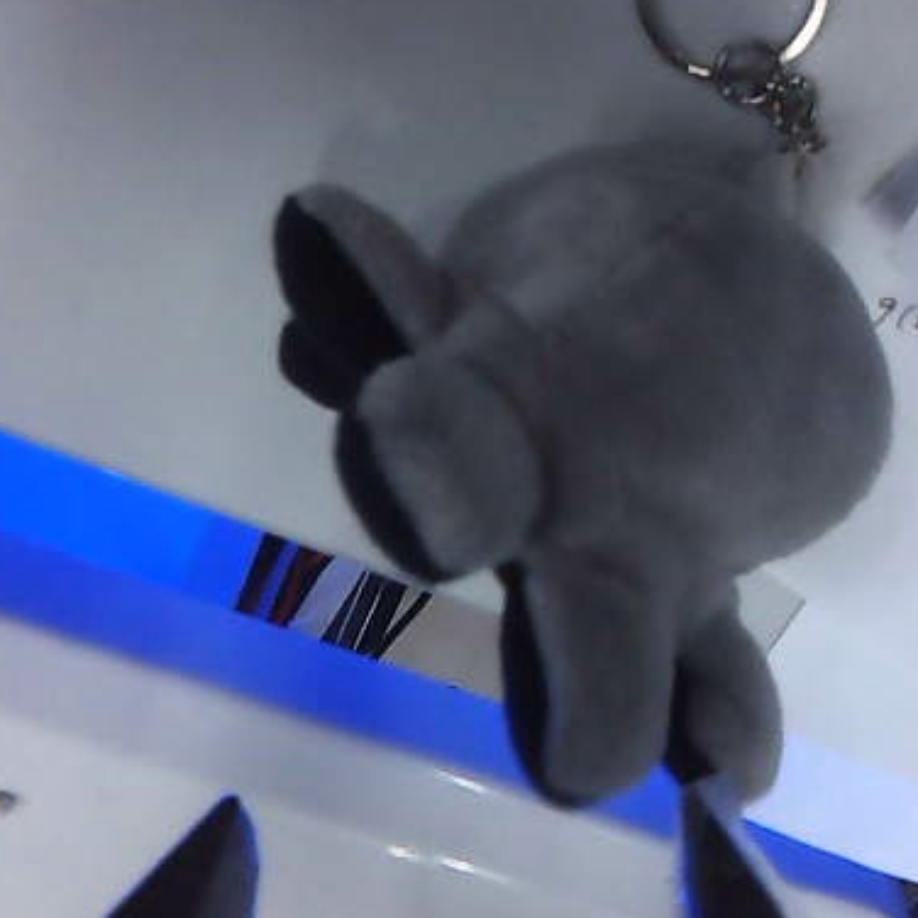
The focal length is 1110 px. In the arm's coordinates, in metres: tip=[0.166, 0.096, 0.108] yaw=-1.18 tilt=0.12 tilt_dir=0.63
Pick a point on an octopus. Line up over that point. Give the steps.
Octopus: at (614, 423)
Going straight down, the gripper lands at: (473, 741)
Gap right in the picture ≈ 0.012 m
Gap up in the picture ≈ 0.023 m
Picture right, in the arm's axes = (cos(yaw), sin(yaw)) = (cos(-1.18), sin(-1.18)) = (0.381, -0.925)
Picture up, in the arm's axes = (-sin(yaw), cos(yaw)) = (0.925, 0.381)
Move = gap right × picture right + gap up × picture up = 0.012 × (0.381, -0.925) + 0.023 × (0.925, 0.381) = (0.026, -0.002) m
Target = tip + move = (0.166, 0.096) + (0.026, -0.002) = (0.192, 0.094) m
Length of the move = √(0.026² + (-0.002)²) = 0.026 m
Already lined up (within 0.02 m)? 0.026 ≥ 0.02, so no
